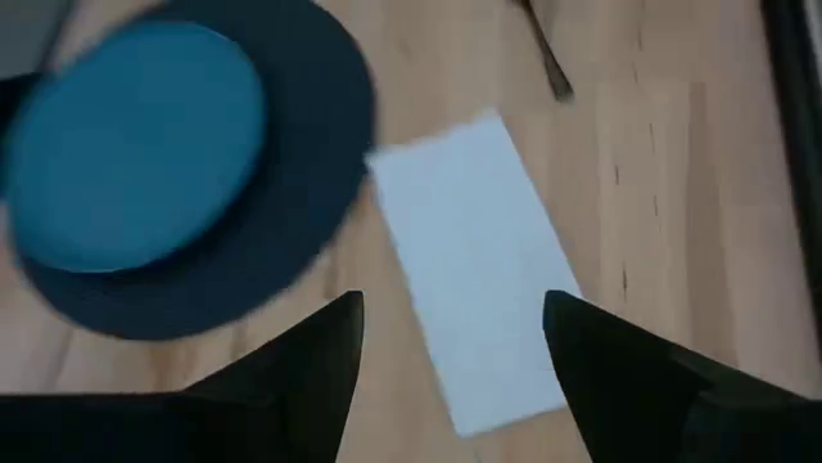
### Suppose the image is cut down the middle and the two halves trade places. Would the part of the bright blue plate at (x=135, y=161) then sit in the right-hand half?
yes

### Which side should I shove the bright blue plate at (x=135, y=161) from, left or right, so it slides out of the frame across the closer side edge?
right

